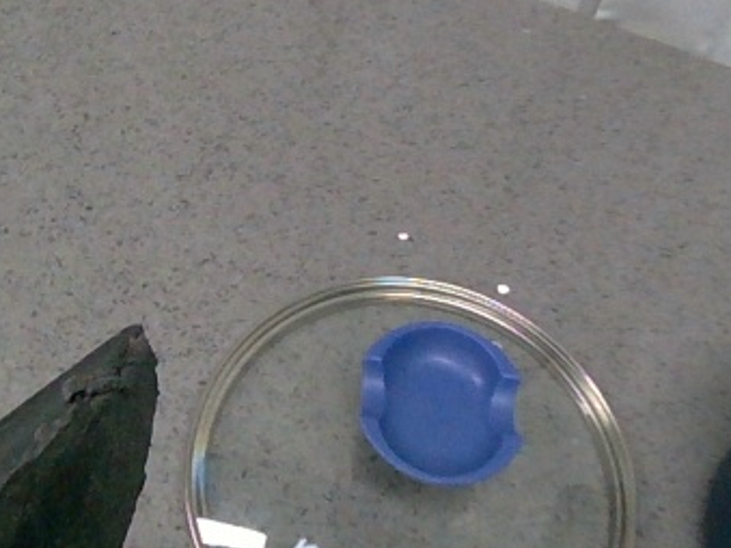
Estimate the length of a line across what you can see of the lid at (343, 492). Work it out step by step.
Actual span: about 16.6 cm
Opposite edges: (188, 492), (632, 492)
Span in the image = 632 - 188 = 444 px
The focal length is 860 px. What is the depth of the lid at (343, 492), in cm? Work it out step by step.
Distance from the camera = focal length * actual span / span in the image = 860 * 16.6 / 444 = 32.2 cm
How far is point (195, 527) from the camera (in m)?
0.29
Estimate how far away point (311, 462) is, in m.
0.32
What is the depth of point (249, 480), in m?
0.31
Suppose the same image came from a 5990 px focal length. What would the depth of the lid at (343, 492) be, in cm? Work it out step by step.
Distance from the camera = focal length * actual span / span in the image = 5990 * 16.6 / 444 = 224.0 cm
